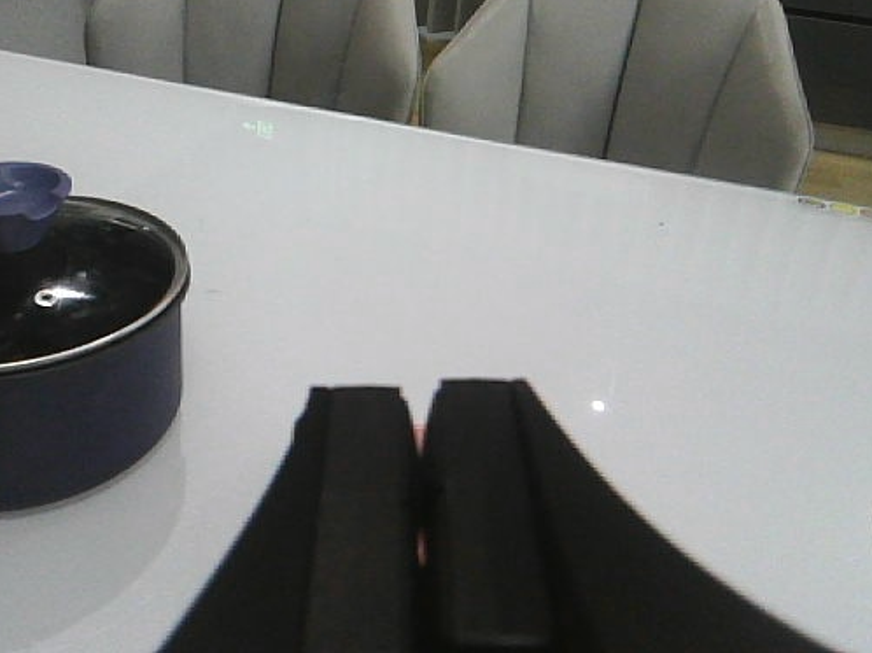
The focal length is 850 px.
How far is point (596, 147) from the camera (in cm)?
115.5
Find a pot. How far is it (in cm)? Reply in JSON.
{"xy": [13, 368], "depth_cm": 37.7}
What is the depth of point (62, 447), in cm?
41.0
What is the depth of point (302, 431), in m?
0.115
